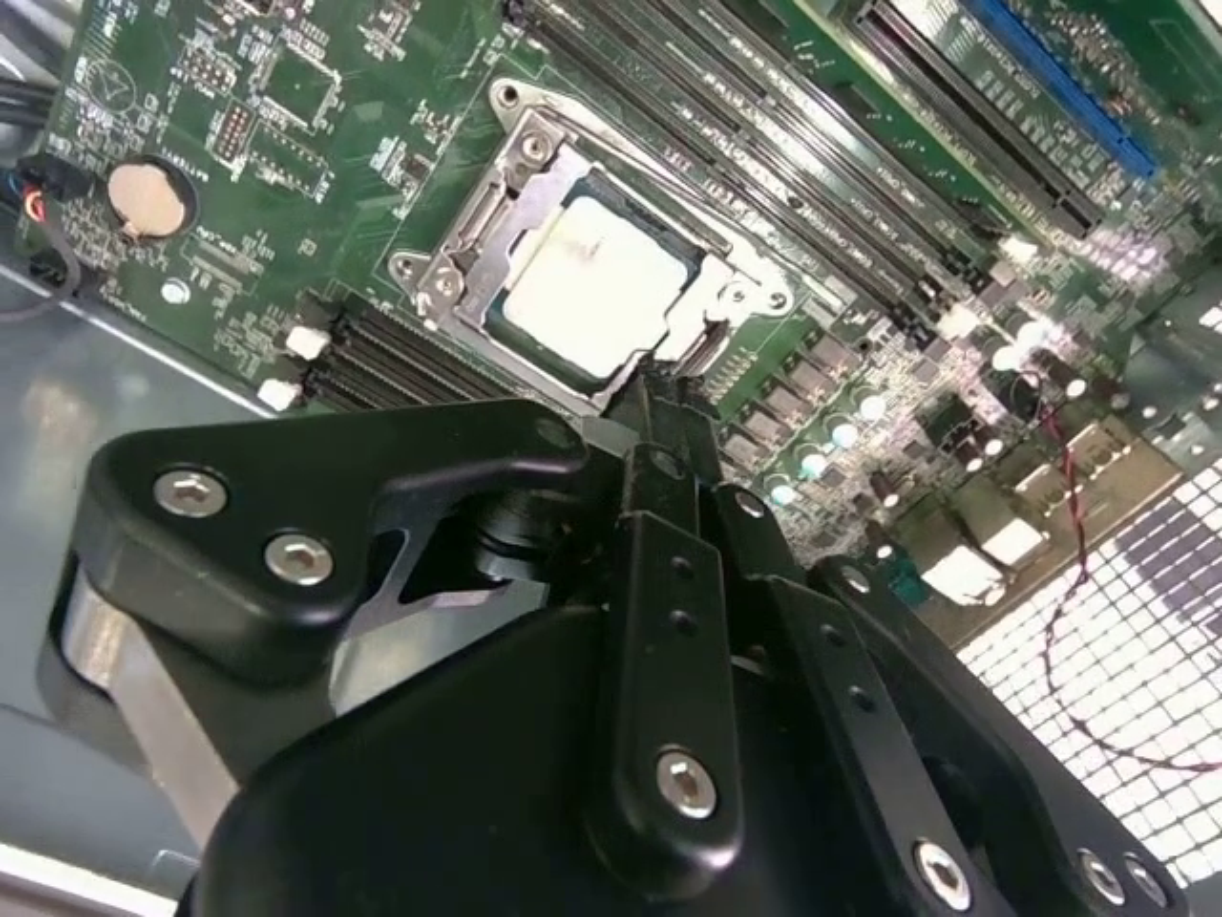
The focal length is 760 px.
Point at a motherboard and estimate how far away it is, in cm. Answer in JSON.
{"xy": [871, 214], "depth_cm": 20.9}
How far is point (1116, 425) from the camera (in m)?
0.235
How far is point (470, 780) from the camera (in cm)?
6.2
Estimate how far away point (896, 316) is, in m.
0.221
